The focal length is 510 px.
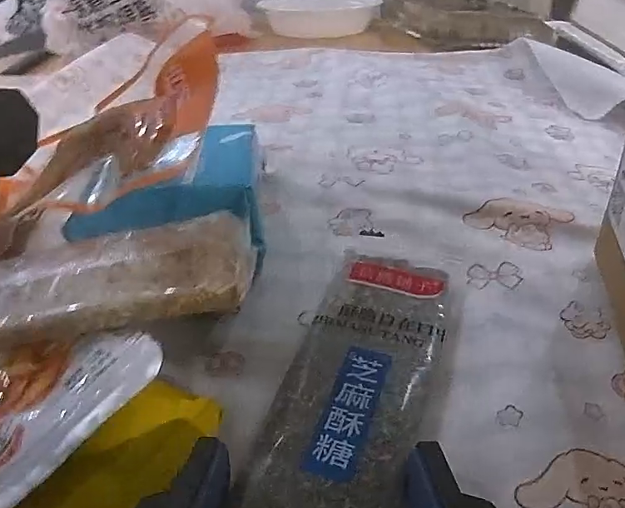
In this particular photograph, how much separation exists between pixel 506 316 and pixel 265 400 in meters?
0.087

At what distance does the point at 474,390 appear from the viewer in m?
0.144

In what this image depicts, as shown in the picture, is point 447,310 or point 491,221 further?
point 491,221

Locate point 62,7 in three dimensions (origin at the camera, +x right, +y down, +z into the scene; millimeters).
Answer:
(-272, -283, 475)

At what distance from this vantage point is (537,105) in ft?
1.152

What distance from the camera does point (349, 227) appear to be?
0.216 m

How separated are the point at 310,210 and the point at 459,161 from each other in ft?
0.305

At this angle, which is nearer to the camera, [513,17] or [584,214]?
[584,214]

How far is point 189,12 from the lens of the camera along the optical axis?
46.9 cm

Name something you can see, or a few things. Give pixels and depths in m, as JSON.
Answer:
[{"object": "dark sesame candy pack", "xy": [353, 415], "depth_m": 0.132}]

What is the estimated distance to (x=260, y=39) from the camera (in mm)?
536

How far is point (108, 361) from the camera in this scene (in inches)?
4.75

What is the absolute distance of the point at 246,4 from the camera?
1.842ft

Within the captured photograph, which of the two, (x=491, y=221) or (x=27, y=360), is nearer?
(x=27, y=360)

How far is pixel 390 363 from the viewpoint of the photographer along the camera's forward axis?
14.8 centimetres

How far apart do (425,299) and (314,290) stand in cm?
4.0

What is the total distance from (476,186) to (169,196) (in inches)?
5.92

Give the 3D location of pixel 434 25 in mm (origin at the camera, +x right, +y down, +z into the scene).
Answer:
(124, -238, 481)
